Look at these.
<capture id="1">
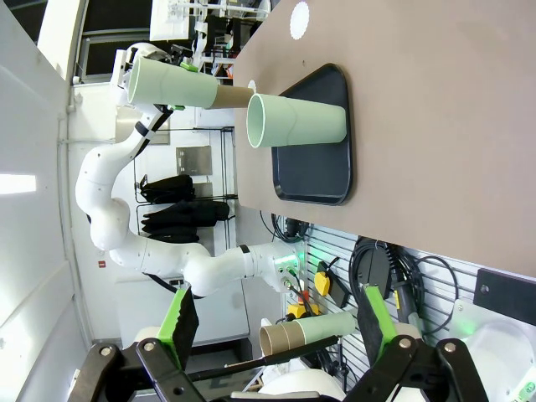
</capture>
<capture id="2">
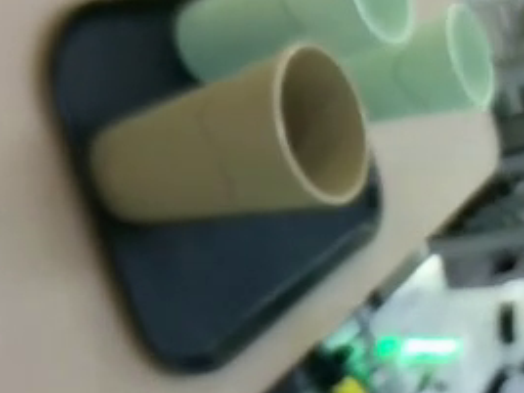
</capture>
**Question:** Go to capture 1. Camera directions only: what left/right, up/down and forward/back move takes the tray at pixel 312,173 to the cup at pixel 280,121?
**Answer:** Left by 0.073 m, up by 0.057 m and back by 0.193 m

